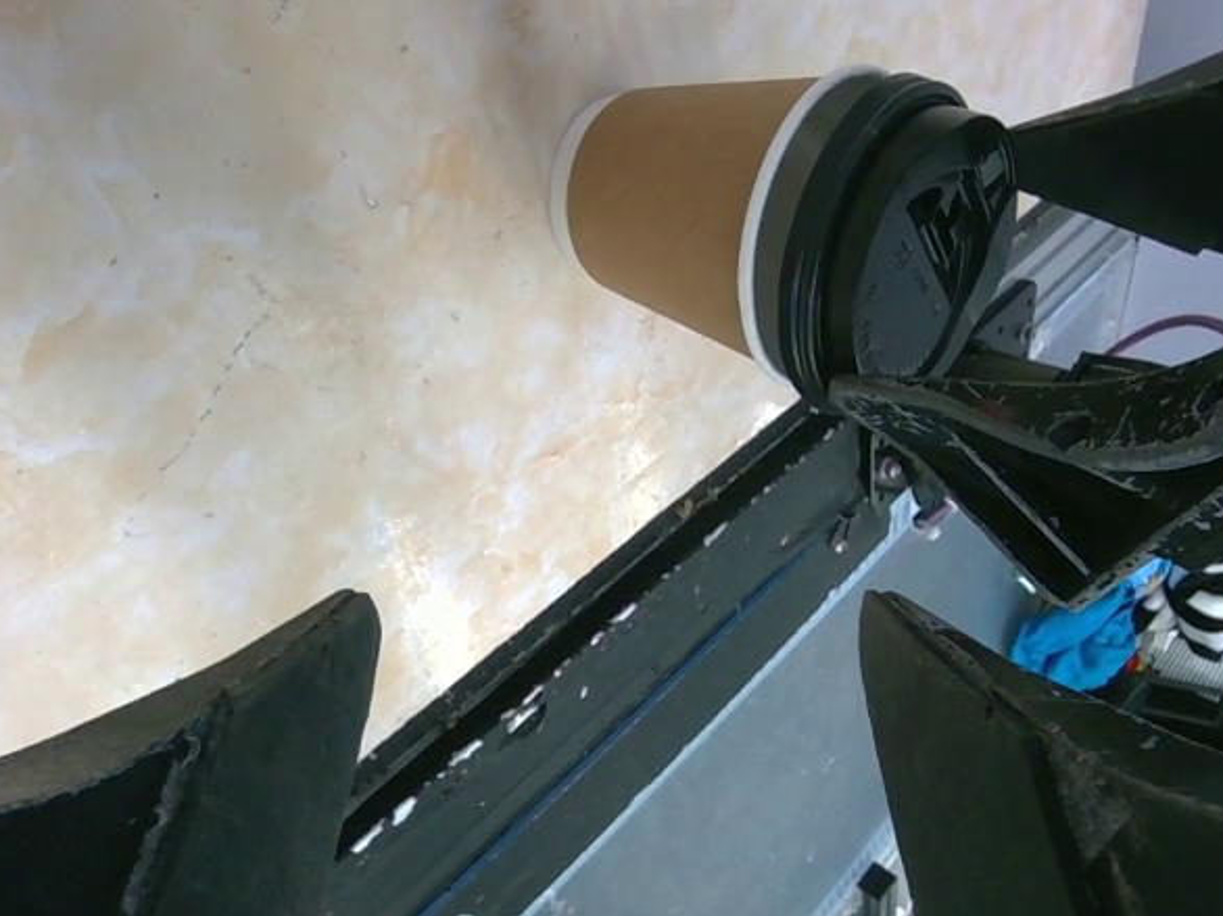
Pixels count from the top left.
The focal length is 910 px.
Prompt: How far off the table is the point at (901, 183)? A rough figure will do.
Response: 12 cm.

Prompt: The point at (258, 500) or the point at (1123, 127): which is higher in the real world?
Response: The point at (1123, 127).

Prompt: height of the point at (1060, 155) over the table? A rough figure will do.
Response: 14 cm.

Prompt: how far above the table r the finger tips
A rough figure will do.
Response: 15 cm.

